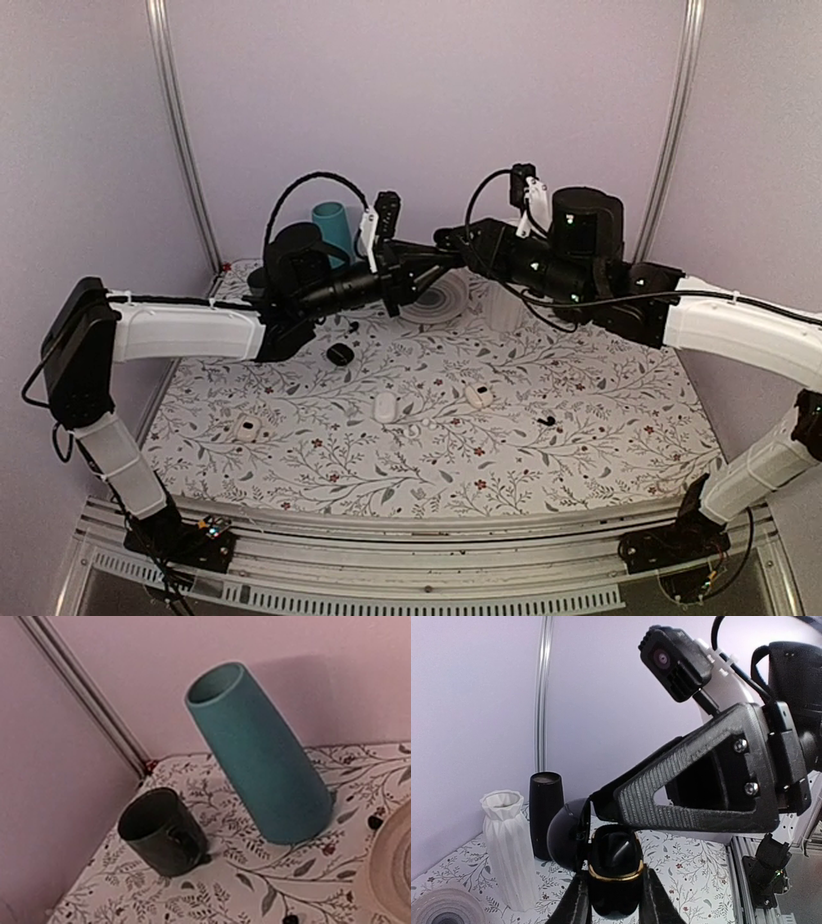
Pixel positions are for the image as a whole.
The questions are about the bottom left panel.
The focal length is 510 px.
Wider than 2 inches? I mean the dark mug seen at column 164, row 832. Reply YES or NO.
YES
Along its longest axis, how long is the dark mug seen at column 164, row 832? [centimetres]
11.7 centimetres
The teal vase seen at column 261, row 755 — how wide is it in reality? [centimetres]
8.6 centimetres
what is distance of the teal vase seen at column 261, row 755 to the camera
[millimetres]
516 millimetres
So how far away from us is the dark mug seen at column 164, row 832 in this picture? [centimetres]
60.3 centimetres
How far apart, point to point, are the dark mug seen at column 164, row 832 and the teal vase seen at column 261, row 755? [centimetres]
16.0 centimetres
